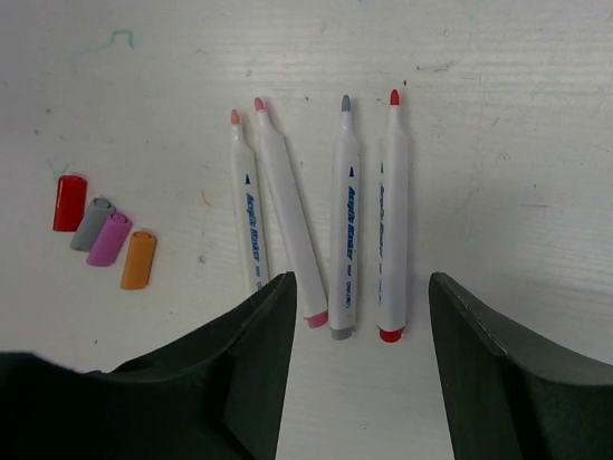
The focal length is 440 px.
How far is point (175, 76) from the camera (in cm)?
21.9
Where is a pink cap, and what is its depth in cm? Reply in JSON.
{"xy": [115, 230], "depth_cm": 23.3}
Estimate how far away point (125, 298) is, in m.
0.246
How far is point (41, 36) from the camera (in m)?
0.237
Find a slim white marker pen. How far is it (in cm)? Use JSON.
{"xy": [274, 152], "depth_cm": 20.4}
